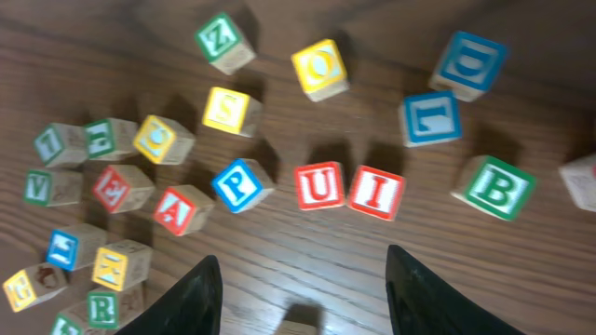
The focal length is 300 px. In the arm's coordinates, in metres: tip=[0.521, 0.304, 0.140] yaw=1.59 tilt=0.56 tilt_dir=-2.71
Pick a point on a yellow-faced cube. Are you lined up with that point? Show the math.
Yellow-faced cube: pixel (233, 110)
Spot straight below the gripper: (341, 226)
Error right in the image ≈ -0.074 m
Error up in the image ≈ 0.086 m
Image right, in the arm's axes = (cos(yaw), sin(yaw)) = (cos(1.59), sin(1.59)) = (-0.019, 1.000)
Image up, in the arm's axes = (-sin(yaw), cos(yaw)) = (-1.000, -0.019)
Move = error right × image right + error up × image up = -0.074 × (-0.019, 1.000) + 0.086 × (-1.000, -0.019) = (-0.085, -0.076) m
Goal = tip + move = (0.521, 0.304) + (-0.085, -0.076) = (0.436, 0.228) m
Length of the move = √((-0.085)² + (-0.076)²) = 0.114 m
Lined up (within 0.02 m)? 0.114 ≥ 0.02, so no
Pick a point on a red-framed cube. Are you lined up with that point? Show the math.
Red-framed cube: pixel (377, 185)
Spot straight below the gripper: (341, 226)
Error right in the image ≈ 0.027 m
Error up in the image ≈ 0.030 m
Image right, in the arm's axes = (cos(yaw), sin(yaw)) = (cos(1.59), sin(1.59)) = (-0.019, 1.000)
Image up, in the arm's axes = (-sin(yaw), cos(yaw)) = (-1.000, -0.019)
Move = error right × image right + error up × image up = 0.027 × (-0.019, 1.000) + 0.030 × (-1.000, -0.019) = (-0.031, 0.026) m
Goal = tip + move = (0.521, 0.304) + (-0.031, 0.026) = (0.490, 0.330) m
Length of the move = √((-0.031)² + 0.026²) = 0.040 m
Lined up (within 0.02 m)? 0.040 ≥ 0.02, so no
